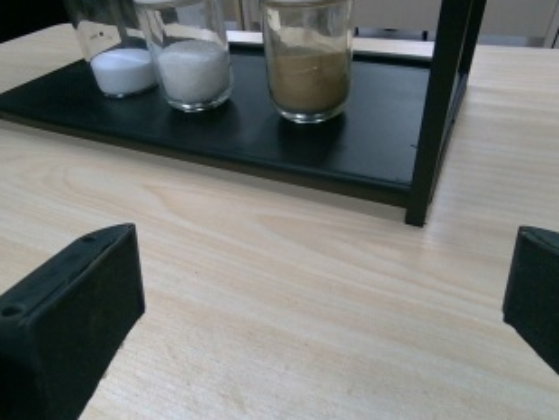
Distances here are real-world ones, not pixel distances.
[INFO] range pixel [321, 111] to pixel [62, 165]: 19.0 cm
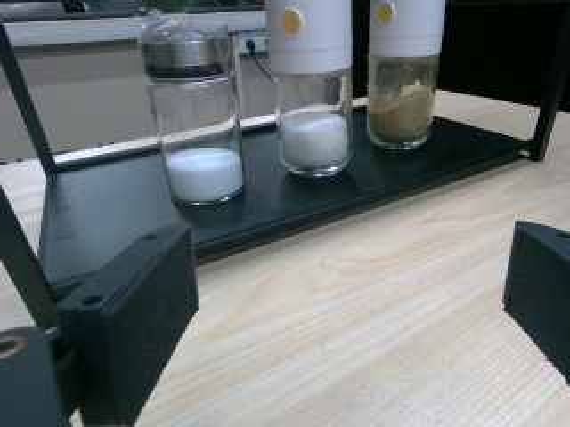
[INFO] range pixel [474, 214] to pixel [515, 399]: 14.7 cm
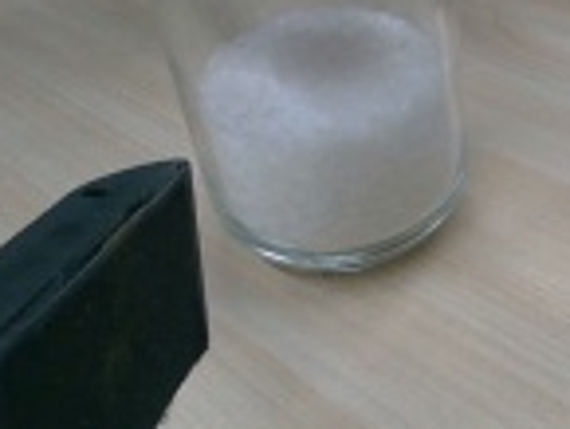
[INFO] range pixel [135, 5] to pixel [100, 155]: 9.5 cm
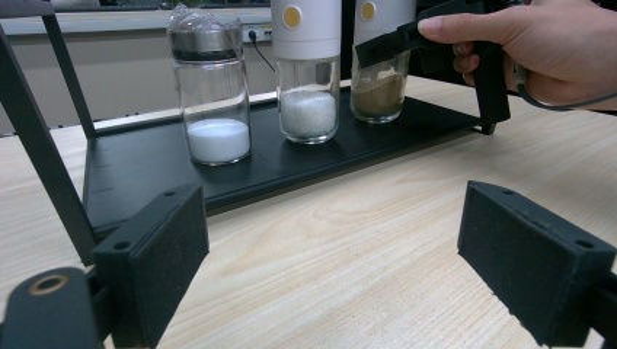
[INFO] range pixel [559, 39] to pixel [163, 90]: 159.6 cm
